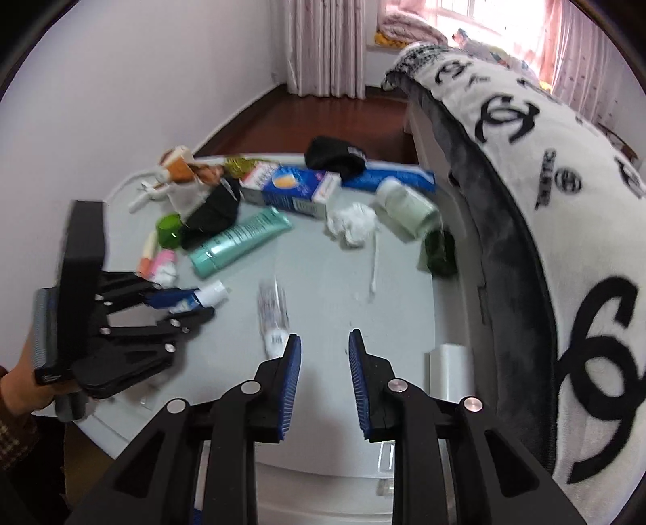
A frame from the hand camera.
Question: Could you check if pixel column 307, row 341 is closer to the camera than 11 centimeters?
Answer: no

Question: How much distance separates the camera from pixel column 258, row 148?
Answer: around 110.1 centimeters

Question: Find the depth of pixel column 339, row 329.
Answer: around 21.4 centimeters

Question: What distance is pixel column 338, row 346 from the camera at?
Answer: around 20.6 centimeters

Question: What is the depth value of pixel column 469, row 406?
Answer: around 6.2 centimeters

